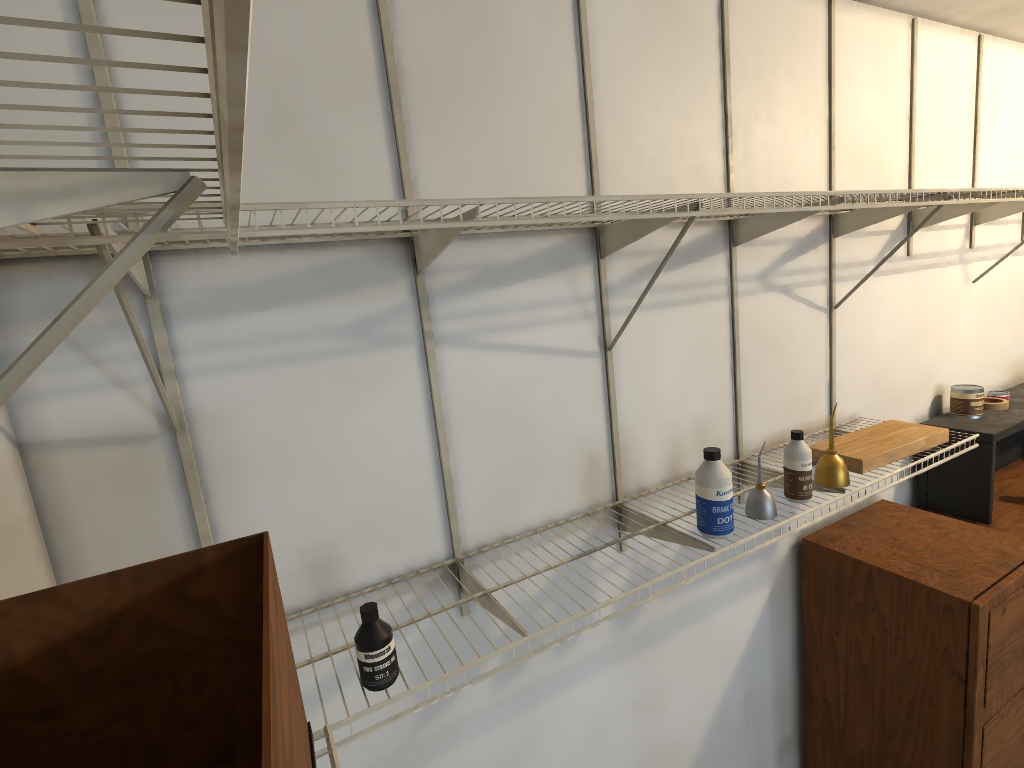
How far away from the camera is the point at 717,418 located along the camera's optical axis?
53.09 inches

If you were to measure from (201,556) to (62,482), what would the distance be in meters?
0.57

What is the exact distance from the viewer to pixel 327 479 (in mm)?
909

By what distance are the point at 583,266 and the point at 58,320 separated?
36.80 inches

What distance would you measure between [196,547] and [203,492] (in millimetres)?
88

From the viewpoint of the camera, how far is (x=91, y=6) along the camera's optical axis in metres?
0.69

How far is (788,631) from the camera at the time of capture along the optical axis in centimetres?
159.1

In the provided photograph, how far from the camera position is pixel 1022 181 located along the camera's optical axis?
199.4 centimetres

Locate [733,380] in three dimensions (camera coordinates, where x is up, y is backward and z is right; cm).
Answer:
(0.9, -136.2, 57.4)

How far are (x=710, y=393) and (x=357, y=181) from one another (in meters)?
0.95

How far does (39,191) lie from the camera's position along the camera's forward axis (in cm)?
28.8

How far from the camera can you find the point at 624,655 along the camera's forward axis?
1.28 meters

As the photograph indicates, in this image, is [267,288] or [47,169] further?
[267,288]

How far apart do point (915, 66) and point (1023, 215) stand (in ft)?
3.04

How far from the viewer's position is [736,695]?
150.5cm

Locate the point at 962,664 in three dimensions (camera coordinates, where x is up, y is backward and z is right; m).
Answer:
(-0.652, -1.221, 1.047)

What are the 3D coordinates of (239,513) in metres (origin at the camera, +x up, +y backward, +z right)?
(-0.209, -0.850, -0.441)

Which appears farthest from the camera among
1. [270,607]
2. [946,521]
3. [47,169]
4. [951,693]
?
[946,521]

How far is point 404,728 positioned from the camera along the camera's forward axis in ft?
3.37

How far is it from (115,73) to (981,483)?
235.1 cm

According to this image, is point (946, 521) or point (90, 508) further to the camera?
point (946, 521)

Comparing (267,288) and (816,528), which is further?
(816,528)

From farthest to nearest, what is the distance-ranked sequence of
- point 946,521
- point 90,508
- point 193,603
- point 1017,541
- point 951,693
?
point 946,521, point 1017,541, point 951,693, point 90,508, point 193,603
